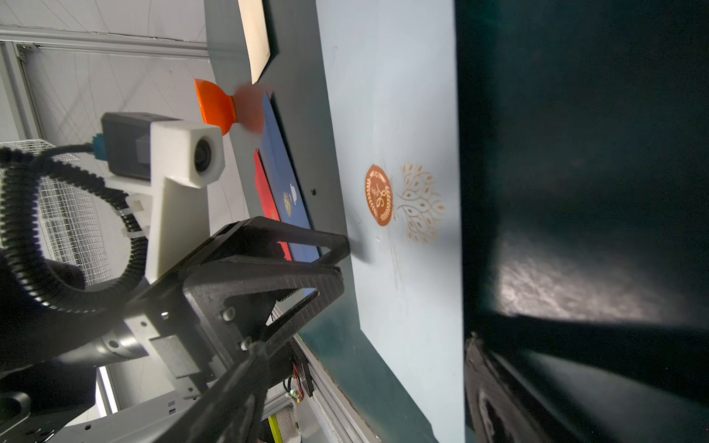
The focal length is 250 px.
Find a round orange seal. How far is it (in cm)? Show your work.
Position in the image: (377, 186)
Edges: (375, 165), (382, 225)
Apparent size = √((382 − 375)² + (225 − 165)²) = 60 px
Real size ≈ 3.2 cm
Depth = focal length × real size ÷ apparent size = 250 × 3.2 ÷ 60 = 13.3 cm
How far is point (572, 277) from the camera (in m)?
0.070
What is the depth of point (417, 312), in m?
0.133
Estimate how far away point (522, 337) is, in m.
0.086
